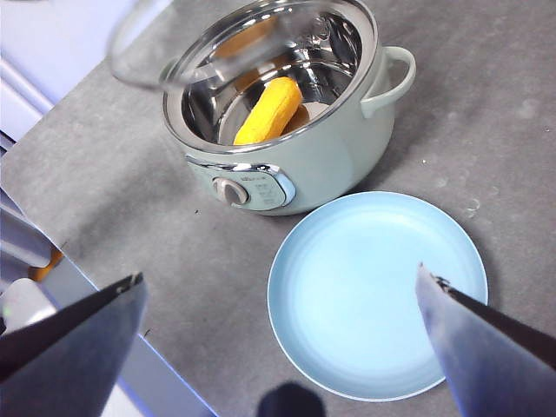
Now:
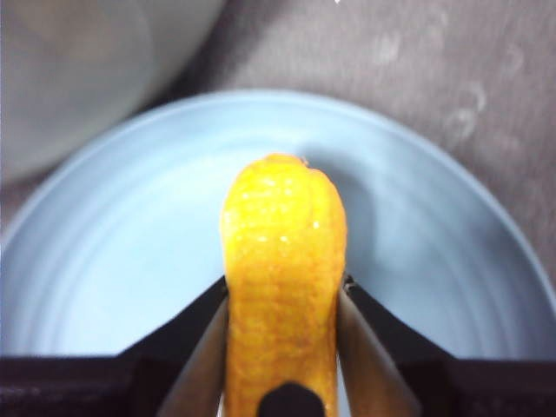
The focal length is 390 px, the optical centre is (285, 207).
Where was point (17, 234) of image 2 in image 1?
[295, 229]
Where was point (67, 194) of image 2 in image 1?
[313, 218]
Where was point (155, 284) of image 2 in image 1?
[338, 255]
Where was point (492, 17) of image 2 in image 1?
[488, 176]
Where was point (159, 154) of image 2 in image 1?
[347, 209]
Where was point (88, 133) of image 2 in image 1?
[326, 199]
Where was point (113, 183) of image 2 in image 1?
[329, 218]
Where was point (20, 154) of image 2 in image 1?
[307, 201]
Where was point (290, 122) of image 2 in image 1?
[398, 203]
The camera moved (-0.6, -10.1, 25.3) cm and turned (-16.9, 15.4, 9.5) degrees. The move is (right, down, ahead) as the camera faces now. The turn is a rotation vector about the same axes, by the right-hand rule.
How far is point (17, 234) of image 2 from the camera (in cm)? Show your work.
Same point in image 1: (295, 229)
Lens distortion: small
With the camera's turn undone = (295, 229) rotated by (16.9, -15.4, -9.5) degrees = (180, 118)
Shift in x = 180 - 17 = 163 px
Pixels from centre = 180 - 285 = -105 px
Depth = (focal length * move right - pixels from centre * move ahead) / shift = (390 * (-0.6) - (-105) * 25.3) / 163 = (-234 - (-2656.5)) / 163 = 2422.5 / 163 = 14.9 cm
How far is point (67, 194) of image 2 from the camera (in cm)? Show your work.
Same point in image 1: (313, 218)
Lens distortion: small
With the camera's turn undone = (313, 218) rotated by (16.9, -15.4, -9.5) degrees = (197, 103)
Shift in x = 197 - 67 = 130 px
Pixels from centre = 197 - 285 = -88 px
Depth = (focal length * move right - pixels from centre * move ahead) / shift = (390 * (-0.6) - (-88) * 25.3) / 130 = (-234 - (-2226.4)) / 130 = 1992.4 / 130 = 15.3 cm
